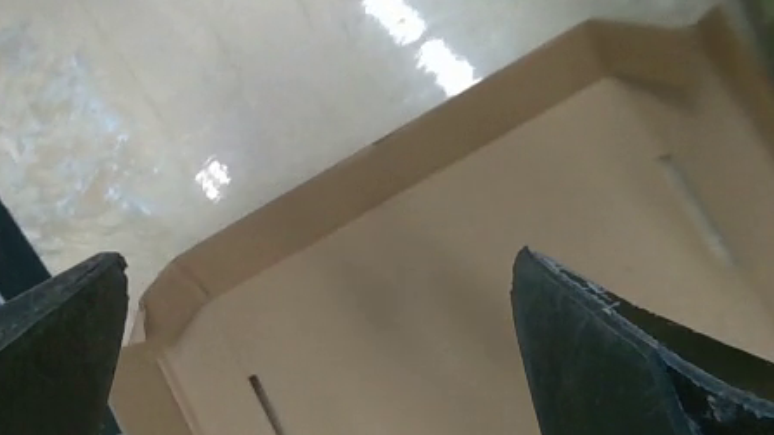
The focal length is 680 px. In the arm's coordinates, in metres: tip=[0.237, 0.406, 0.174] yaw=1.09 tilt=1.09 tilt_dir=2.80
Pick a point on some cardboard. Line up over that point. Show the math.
Cardboard: at (322, 406)
Going straight down, the gripper lands at: (415, 292)
Offset right in the image ≈ -0.042 m
Offset up in the image ≈ -0.049 m
Image right, in the arm's axes = (cos(yaw), sin(yaw)) = (cos(1.09), sin(1.09)) = (0.462, 0.887)
Image up, in the arm's axes = (-sin(yaw), cos(yaw)) = (-0.887, 0.462)
Move = offset right * image right + offset up * image up = -0.042 * (0.462, 0.887) + (-0.049) * (-0.887, 0.462) = (0.024, -0.060) m
New position = tip + move = (0.237, 0.406) + (0.024, -0.060) = (0.261, 0.346) m
Length of the move = sqrt(0.024^2 + (-0.060)^2) = 0.065 m
Lined up before the move (within 0.02 m)? 0.065 >= 0.02, so no
